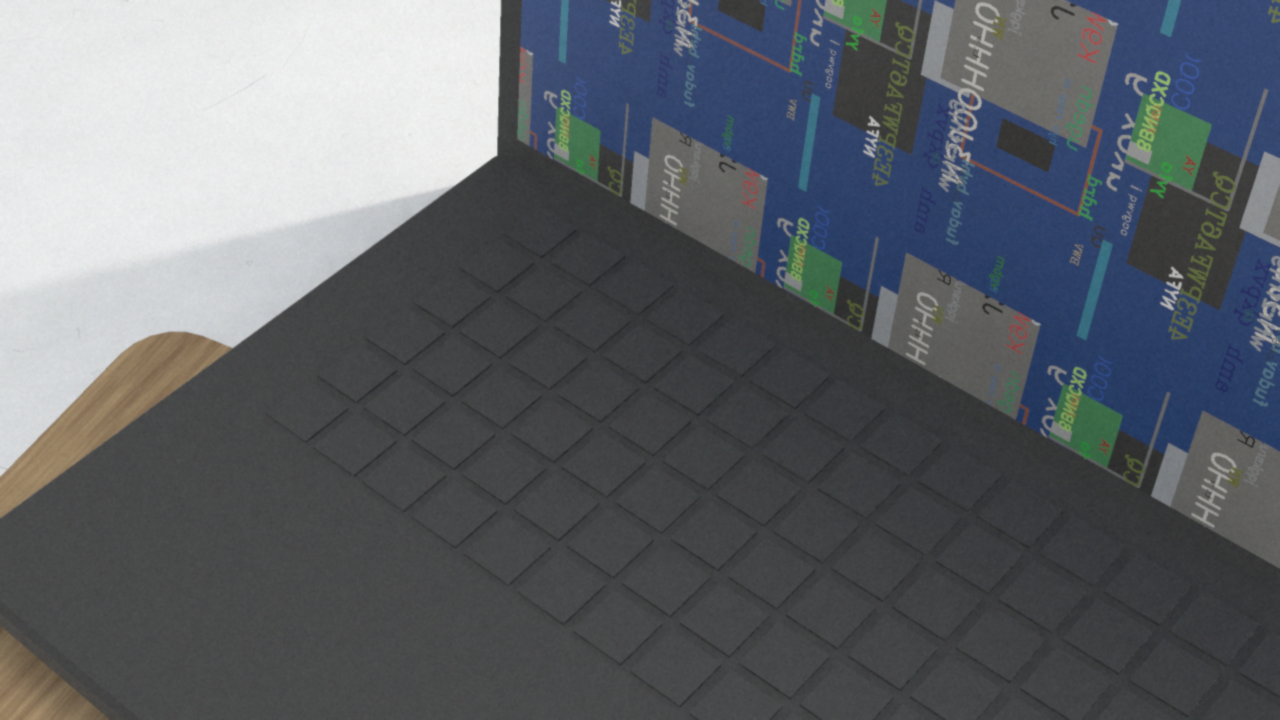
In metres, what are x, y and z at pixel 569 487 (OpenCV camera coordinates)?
(-0.019, 0.034, 0.527)

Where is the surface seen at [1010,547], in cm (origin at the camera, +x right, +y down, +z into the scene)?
(9.5, 4.8, 51.1)

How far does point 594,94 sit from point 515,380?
90 mm

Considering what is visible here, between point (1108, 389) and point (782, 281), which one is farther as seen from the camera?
point (782, 281)

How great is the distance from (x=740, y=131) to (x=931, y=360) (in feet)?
0.270

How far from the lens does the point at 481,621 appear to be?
0.499 m

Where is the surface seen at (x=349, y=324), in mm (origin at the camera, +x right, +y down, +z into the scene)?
(-84, -10, 573)

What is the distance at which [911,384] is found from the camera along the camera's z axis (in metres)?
0.552

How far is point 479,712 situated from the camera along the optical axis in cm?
48.0

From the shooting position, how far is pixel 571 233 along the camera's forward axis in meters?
0.596

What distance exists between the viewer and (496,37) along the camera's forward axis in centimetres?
68.7

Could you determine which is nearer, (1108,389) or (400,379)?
(1108,389)

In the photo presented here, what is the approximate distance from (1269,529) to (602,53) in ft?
0.742

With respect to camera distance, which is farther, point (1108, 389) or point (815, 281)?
point (815, 281)

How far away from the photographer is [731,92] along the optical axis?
54.4 cm

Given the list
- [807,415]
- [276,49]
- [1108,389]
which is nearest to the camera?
[1108,389]

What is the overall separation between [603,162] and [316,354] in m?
0.104

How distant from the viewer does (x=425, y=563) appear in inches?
20.15

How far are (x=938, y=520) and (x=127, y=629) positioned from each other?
20.9 centimetres

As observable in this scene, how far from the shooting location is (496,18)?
69.4cm

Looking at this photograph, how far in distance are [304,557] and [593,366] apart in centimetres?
9.9

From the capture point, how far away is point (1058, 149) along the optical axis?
18.87 inches

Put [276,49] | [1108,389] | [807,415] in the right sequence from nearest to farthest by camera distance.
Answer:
[1108,389] → [807,415] → [276,49]
